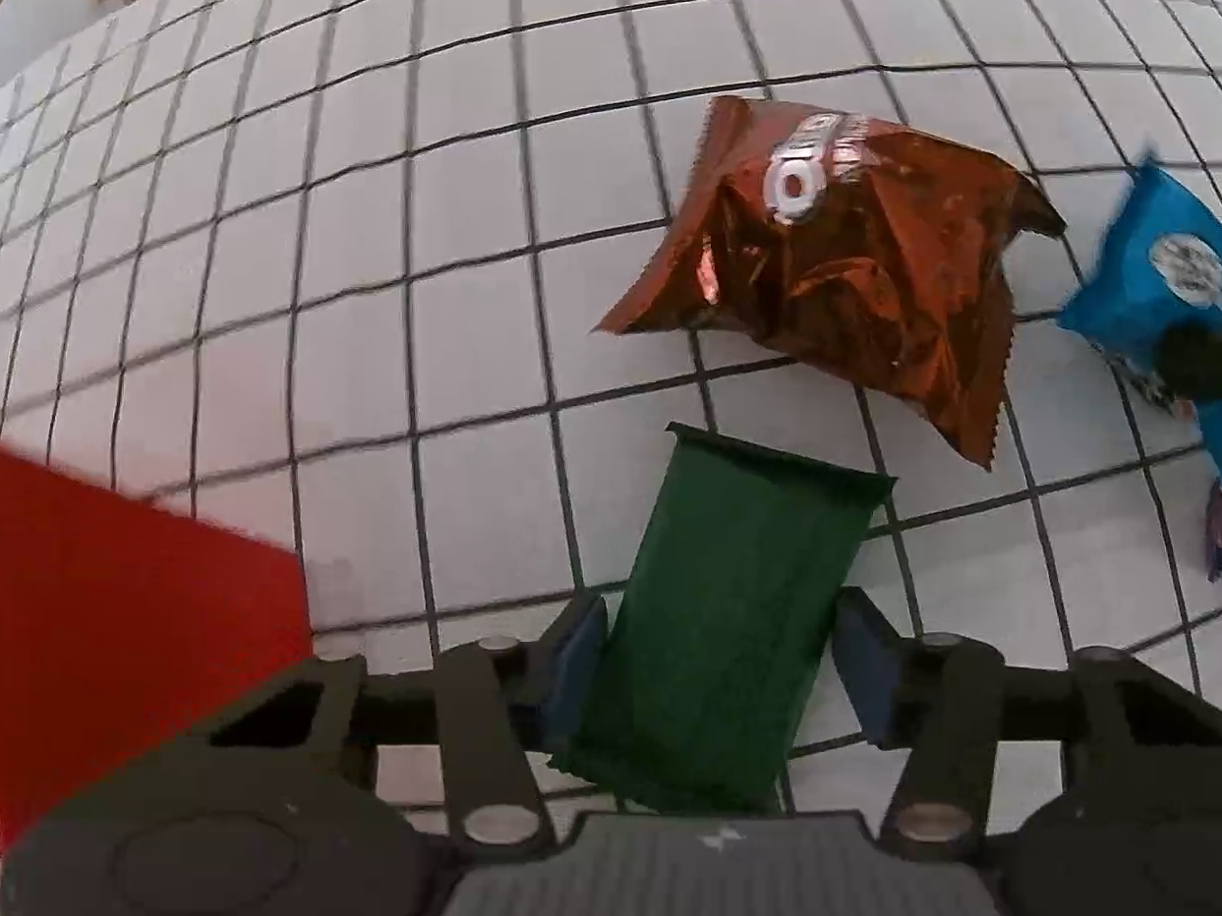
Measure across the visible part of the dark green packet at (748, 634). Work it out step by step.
Physical size: about 4.1 cm
Edge pixels: (625, 592), (819, 659)
Apparent size = sqrt((819 - 625)^2 + (659 - 592)^2) = 205 px
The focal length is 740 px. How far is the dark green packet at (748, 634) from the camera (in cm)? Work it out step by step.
Distance from the camera = focal length * physical size / apparent size = 740 * 4.1 / 205 = 14.8 cm
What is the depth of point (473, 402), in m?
0.18
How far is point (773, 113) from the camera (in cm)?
17.3
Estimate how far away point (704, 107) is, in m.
0.21
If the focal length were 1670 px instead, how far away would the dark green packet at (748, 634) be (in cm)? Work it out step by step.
Distance from the camera = focal length * physical size / apparent size = 1670 * 4.1 / 205 = 33.4 cm
